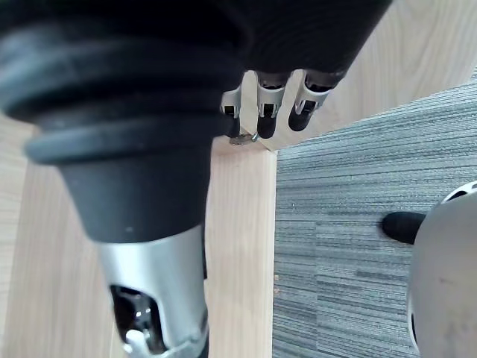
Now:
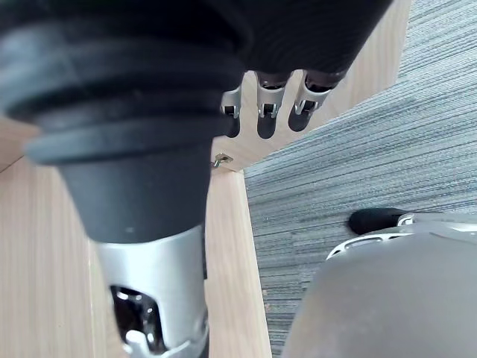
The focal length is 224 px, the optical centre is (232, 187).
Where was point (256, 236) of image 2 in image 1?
[278, 221]
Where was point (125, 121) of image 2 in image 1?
on the gripper
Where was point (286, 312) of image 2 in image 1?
[295, 300]
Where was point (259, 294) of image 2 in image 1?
[271, 277]
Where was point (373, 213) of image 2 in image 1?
[411, 218]
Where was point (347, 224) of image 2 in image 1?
[379, 225]
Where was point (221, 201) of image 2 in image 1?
[250, 179]
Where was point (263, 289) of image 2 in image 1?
[275, 273]
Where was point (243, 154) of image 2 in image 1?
[284, 133]
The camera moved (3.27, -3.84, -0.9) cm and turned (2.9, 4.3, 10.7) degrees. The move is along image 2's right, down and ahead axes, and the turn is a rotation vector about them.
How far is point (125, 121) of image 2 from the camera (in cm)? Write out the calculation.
In image 1: it moves with the camera, so can't triangulate
Depth by eye ≈ 4.8 cm
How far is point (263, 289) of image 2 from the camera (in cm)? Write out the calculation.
In image 1: (275, 273)
Lens distortion: small
Corrected for the turn = (275, 273) rotated by (-2.9, -4.3, -10.7) degrees = (275, 277)
Parallax in x = 275 - 263 = 12 px
Pixels from centre = 275 - 232 = 43 px
Depth = (focal length * move right - pixels from centre * move ahead) / parallax = (224 * 3.27 - 43 * (-0.9)) / 12 = (732.48 - (-38.7)) / 12 = 771.18 / 12 = 64.3 cm
